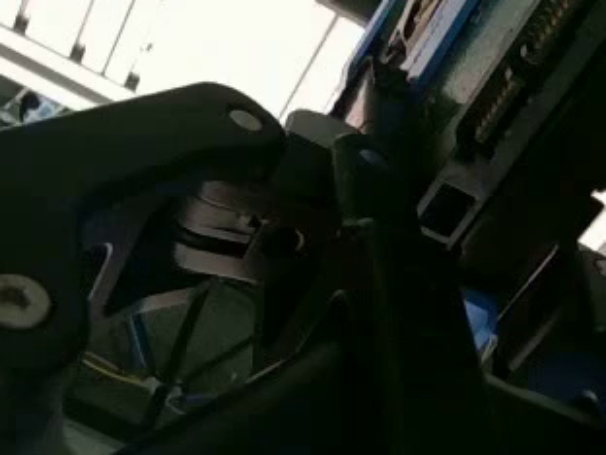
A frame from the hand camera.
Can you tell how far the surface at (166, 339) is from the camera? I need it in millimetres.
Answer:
1655 millimetres
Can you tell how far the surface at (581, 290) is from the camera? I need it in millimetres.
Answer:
114 millimetres
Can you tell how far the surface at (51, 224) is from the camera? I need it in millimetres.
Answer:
82 millimetres
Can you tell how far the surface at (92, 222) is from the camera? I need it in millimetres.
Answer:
89 millimetres
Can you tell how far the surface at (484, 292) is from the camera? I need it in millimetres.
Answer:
126 millimetres
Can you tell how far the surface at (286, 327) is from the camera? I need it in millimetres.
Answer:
107 millimetres
